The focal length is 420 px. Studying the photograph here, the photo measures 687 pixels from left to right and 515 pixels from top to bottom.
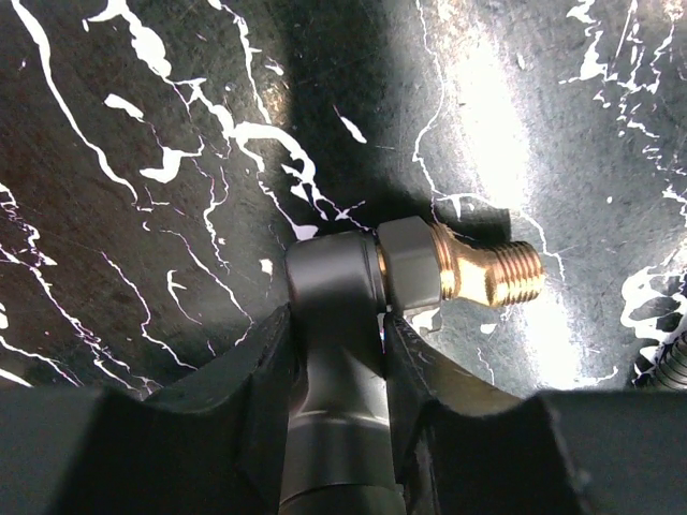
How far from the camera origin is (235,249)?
0.497ft

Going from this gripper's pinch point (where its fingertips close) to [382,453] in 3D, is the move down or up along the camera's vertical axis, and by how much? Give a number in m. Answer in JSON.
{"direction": "down", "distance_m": 0.044}

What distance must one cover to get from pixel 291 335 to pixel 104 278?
0.276ft

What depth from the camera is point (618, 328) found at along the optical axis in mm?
165

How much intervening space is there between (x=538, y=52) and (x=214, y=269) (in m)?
0.126

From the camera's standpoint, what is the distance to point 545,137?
124 mm

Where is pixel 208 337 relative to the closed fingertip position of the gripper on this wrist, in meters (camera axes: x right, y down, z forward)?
(-0.056, 0.013, 0.028)

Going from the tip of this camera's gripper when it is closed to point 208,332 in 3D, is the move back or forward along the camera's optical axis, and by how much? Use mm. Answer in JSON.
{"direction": "forward", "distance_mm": 26}

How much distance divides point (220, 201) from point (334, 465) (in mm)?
93

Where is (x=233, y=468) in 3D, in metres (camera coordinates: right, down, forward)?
(-0.018, 0.033, 0.065)

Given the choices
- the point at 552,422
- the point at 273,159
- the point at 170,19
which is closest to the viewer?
the point at 552,422

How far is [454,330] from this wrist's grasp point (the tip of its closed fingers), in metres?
0.051

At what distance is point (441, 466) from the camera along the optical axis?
0.203ft

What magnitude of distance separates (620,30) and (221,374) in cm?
13.0

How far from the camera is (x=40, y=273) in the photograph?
161 mm

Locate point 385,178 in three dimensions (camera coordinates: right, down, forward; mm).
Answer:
(13, -26, 134)

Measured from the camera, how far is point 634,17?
107mm

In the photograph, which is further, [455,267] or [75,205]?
[75,205]

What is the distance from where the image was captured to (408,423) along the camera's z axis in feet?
0.298

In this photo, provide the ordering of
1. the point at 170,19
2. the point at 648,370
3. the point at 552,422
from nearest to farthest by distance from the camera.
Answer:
the point at 552,422, the point at 170,19, the point at 648,370

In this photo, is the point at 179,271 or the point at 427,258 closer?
the point at 427,258

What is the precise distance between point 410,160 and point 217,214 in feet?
0.221

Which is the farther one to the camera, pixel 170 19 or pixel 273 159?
pixel 273 159

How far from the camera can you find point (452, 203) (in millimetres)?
138

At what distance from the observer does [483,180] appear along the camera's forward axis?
5.24 inches

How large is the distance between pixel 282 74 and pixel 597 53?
0.282ft

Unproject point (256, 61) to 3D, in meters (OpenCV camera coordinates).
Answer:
(-0.025, -0.056, 0.116)
